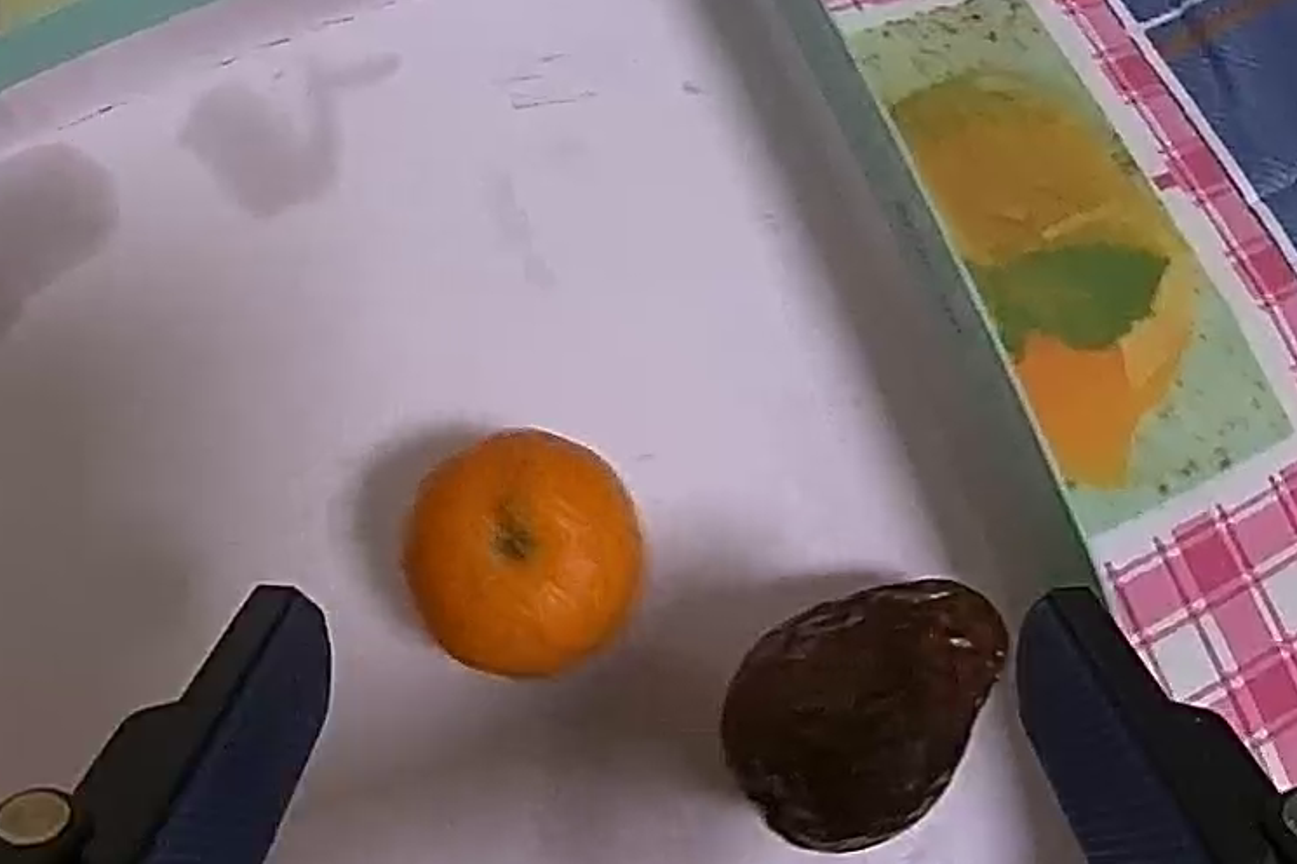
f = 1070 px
[request] If this shot were printed on clear film and looked at from the back, would the smaller orange located at 519,556 appear on the left or right of the dark wrinkled avocado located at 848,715?
[reply] right
[request] If the dark wrinkled avocado were turned to face toward the smaller orange located at 519,556, which way would it face in the image, left or right?
[reply] left
